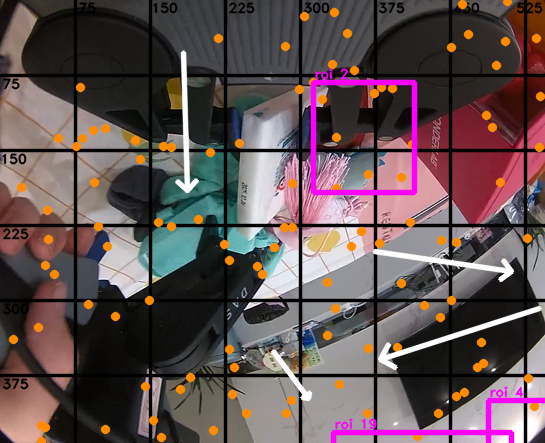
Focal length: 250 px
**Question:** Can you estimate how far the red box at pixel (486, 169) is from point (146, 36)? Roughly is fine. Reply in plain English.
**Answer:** 0.16 m

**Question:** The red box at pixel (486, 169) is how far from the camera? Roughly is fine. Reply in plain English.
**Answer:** About 0.10 m from the camera.

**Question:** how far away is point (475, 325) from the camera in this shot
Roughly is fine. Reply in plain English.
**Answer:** I'd say 1.13 m.

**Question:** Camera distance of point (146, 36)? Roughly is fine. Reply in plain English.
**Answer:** Around 0.04 m.

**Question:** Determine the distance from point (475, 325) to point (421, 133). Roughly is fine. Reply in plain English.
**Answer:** About 1.73 m apart.

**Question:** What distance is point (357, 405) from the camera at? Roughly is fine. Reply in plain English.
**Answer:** Close to 1.28 m.

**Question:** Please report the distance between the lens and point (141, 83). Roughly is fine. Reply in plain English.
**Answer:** 0.06 m, roughly.

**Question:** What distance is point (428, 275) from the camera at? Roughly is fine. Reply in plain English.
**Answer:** Point (428, 275) sits about 1.47 m away.

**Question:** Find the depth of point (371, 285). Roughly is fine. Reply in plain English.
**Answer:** Somewhere near 1.41 m.

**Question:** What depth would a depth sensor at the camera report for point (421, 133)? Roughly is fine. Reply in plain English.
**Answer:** Estimated at 0.16 m.

